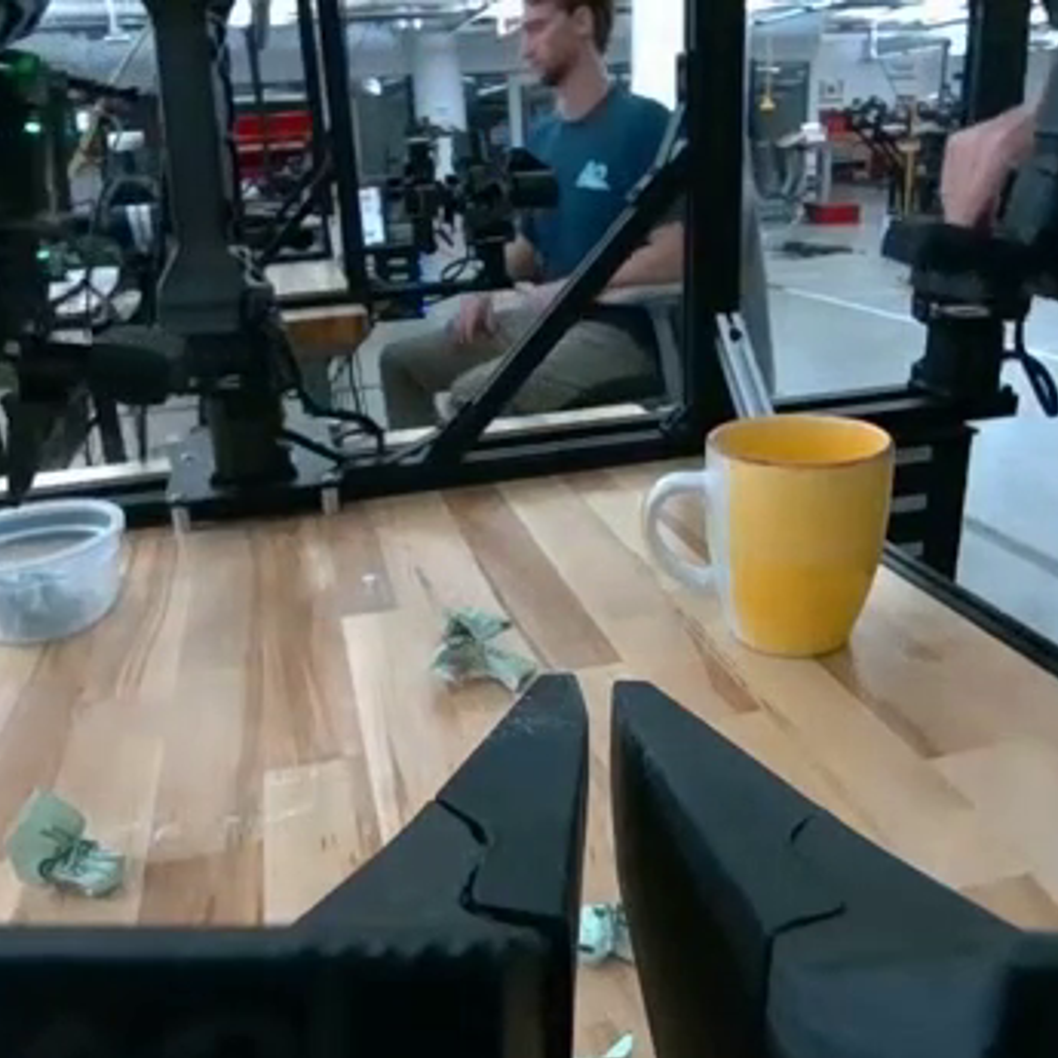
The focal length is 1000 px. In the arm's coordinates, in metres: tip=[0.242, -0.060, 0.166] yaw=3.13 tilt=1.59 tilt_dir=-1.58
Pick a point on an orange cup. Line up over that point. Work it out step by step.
Orange cup: at (792, 532)
Spot straight below the gripper: below the picture
Gap right in the picture ≈ 0.108 m
Gap up in the picture ≈ 0.338 m
Picture right, in the arm's axes = (cos(yaw), sin(yaw)) = (cos(3.13), sin(3.13)) = (-1.000, 0.012)
Picture up, in the arm's axes = (-sin(yaw), cos(yaw)) = (-0.012, -1.000)
Move = gap right × picture right + gap up × picture up = 0.108 × (-1.000, 0.012) + 0.338 × (-0.012, -1.000) = (-0.112, -0.337) m
New position = tip + move = (0.242, -0.060) + (-0.112, -0.337) = (0.130, -0.397) m
Distance to move = √((-0.112)² + (-0.337)²) = 0.355 m
Lined up already (within 0.02 m)? 0.355 ≥ 0.02, so no
